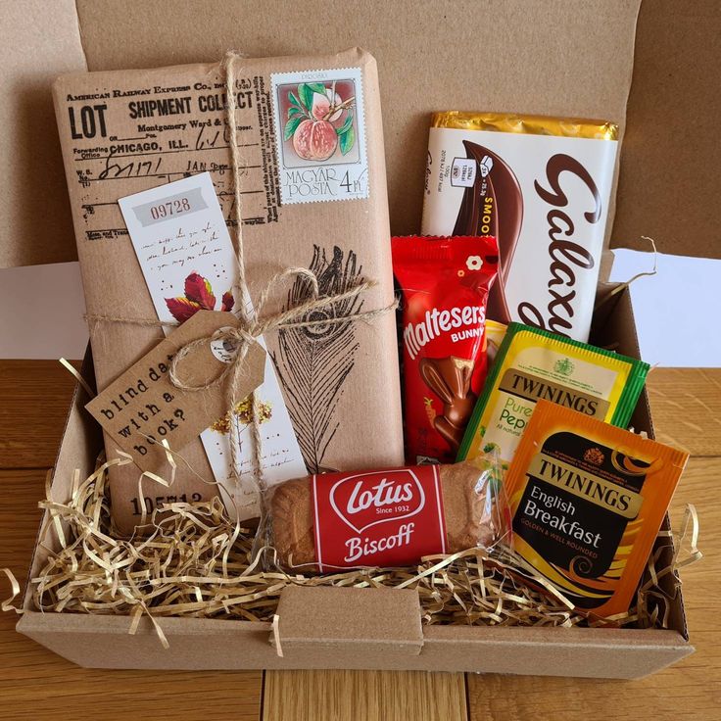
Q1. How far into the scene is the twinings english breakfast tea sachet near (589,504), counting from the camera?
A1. 0.39 m

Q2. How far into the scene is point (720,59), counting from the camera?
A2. 0.40 m

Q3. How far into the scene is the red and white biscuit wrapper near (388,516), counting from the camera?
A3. 0.39 m

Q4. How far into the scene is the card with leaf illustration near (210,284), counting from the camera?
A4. 0.40 m

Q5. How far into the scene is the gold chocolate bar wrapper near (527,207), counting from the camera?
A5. 0.43 m

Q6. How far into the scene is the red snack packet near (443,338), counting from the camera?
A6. 0.43 m

